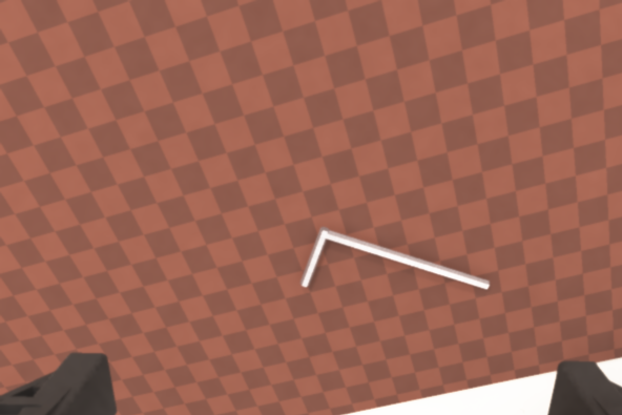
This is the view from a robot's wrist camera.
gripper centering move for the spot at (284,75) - 1.7 cm to the left / 5.6 cm up
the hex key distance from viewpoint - 20.5 cm
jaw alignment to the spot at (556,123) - 7.8 cm to the right / 4.0 cm up
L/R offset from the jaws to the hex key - 1.8 cm to the right
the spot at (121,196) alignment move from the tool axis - 8.2 cm to the left / 1.2 cm up
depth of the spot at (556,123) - 18.4 cm
